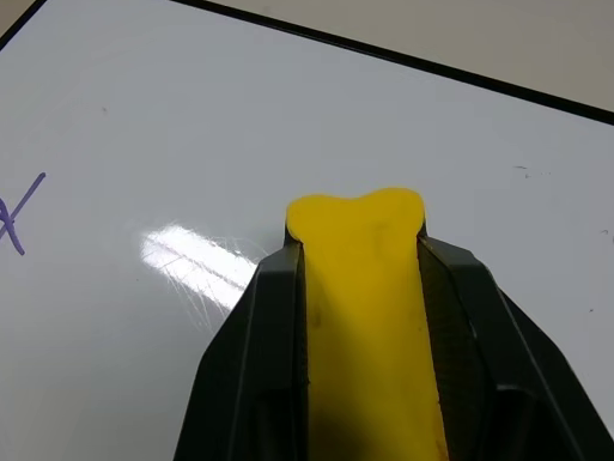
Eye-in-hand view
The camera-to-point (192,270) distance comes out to fourteen centimetres.
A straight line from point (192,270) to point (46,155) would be eight centimetres long.
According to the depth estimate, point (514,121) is fourteen centimetres from the camera.
